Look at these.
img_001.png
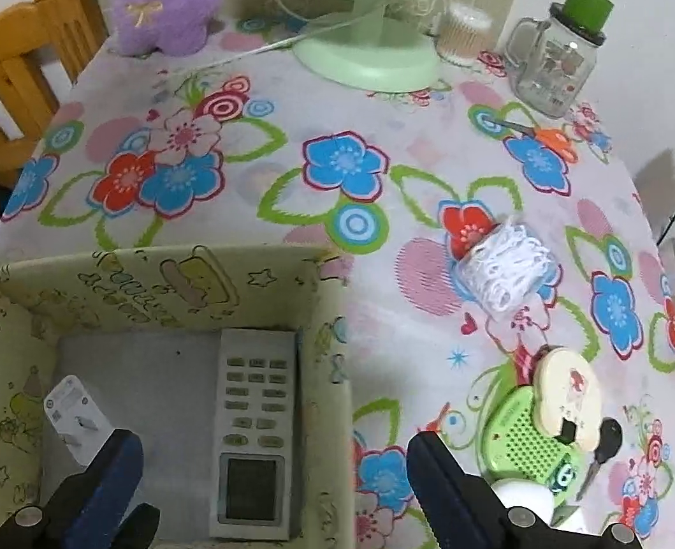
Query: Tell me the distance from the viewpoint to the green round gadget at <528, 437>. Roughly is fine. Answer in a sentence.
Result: From the lens, the green round gadget at <528, 437> is about 24 cm away.
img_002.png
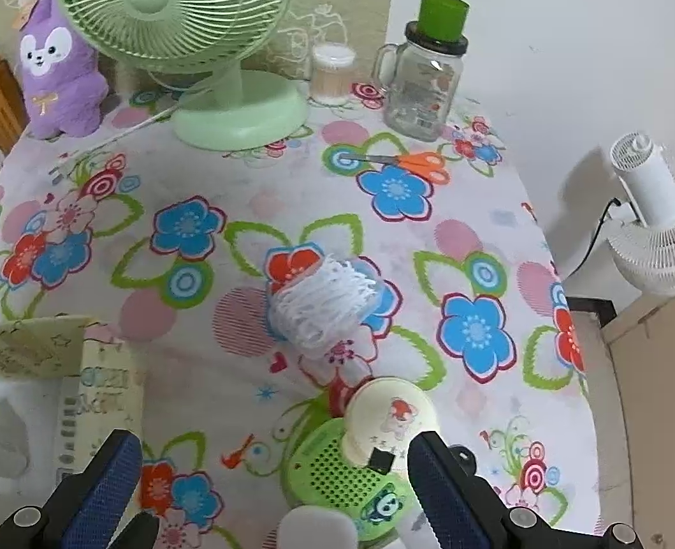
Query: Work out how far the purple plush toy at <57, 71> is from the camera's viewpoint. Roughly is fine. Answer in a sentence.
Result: The distance between the lens and the purple plush toy at <57, 71> is 35 cm.
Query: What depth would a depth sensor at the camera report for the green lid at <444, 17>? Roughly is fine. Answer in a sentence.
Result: Relative to the camera, the green lid at <444, 17> sits at a depth of 34 cm.
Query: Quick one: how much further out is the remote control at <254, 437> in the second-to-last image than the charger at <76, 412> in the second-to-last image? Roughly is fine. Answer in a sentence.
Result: Compared with the charger at <76, 412> in the second-to-last image, the remote control at <254, 437> in the second-to-last image is farther from the lens by 4 cm.
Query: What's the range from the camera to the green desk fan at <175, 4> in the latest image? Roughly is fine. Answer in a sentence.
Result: The camera sees the green desk fan at <175, 4> in the latest image at a depth of 24 cm.
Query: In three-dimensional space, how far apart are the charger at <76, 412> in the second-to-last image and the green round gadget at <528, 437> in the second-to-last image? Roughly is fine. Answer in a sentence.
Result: The real-world distance between the charger at <76, 412> in the second-to-last image and the green round gadget at <528, 437> in the second-to-last image is approximately 28 cm.
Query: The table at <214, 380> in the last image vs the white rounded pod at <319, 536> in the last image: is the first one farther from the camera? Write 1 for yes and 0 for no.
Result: 1
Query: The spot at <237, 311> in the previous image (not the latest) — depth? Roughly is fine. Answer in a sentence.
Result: The z-distance from the camera to the spot at <237, 311> in the previous image (not the latest) is 21 cm.
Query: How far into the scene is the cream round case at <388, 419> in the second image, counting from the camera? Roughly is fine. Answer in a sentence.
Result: From where the picture was taken, the cream round case at <388, 419> in the second image is about 27 cm away.
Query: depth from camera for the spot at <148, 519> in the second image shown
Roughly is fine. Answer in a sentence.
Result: Along the camera's viewing axis, the spot at <148, 519> in the second image shown is 9 cm out.
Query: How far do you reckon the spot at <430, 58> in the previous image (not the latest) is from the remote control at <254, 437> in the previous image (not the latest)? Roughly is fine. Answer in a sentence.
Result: Taking depth into account, the spot at <430, 58> in the previous image (not the latest) and the remote control at <254, 437> in the previous image (not the latest) are 44 cm apart.
